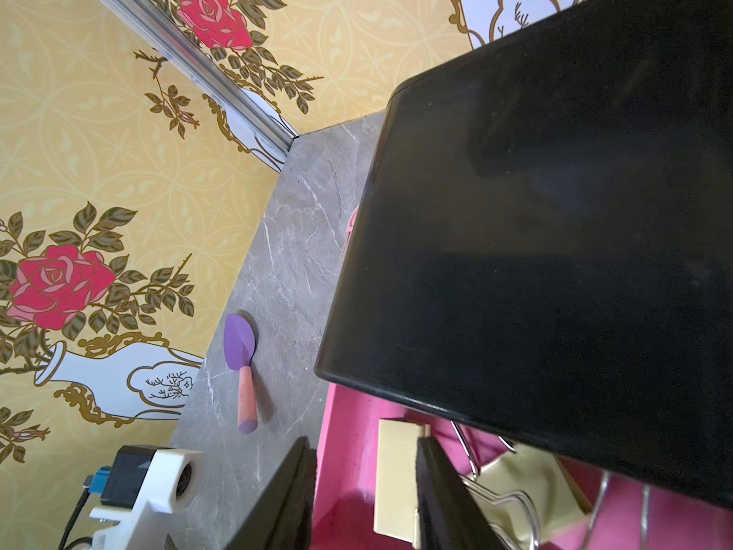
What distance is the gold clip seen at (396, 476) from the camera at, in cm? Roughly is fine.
The camera is 16 cm from the gold clip seen at (396, 476).
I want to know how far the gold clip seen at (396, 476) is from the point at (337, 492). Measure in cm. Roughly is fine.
Looks like 4 cm.
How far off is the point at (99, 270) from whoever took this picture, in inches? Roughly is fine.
That's 20 in.
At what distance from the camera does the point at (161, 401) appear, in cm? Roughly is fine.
The camera is 60 cm from the point at (161, 401).
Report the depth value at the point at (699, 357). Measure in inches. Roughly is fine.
The camera is 4 in from the point at (699, 357).
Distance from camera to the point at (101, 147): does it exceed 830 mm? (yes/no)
no
